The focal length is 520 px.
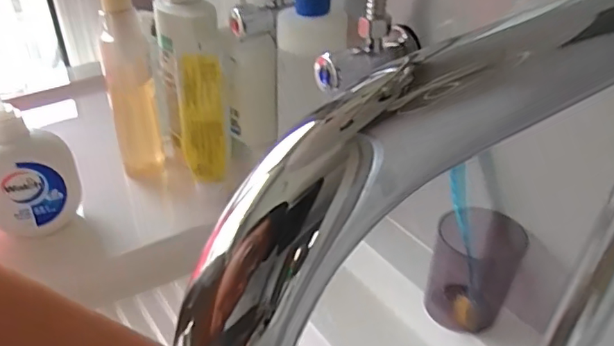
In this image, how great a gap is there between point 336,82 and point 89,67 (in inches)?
25.87

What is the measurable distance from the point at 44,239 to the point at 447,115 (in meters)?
0.549

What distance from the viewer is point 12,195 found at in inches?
20.24

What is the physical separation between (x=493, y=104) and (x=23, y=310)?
0.304m

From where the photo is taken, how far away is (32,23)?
1.043 meters

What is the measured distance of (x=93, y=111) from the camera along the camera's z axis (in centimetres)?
109.3

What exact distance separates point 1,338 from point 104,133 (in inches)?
35.41

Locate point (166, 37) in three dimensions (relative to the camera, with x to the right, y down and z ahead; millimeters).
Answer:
(-161, -151, 596)

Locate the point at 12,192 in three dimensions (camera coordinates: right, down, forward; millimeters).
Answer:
(-304, 19, 513)

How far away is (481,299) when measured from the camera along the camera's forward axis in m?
0.420

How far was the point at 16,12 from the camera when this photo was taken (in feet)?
3.449

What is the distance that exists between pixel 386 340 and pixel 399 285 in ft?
0.194

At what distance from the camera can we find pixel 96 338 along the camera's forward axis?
0.341 metres

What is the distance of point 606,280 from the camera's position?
0.263m

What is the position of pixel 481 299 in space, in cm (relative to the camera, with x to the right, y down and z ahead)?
(13.5, 10.0, 41.9)

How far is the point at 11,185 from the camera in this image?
1.665ft

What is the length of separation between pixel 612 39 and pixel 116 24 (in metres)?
0.545

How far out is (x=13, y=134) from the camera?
0.496m
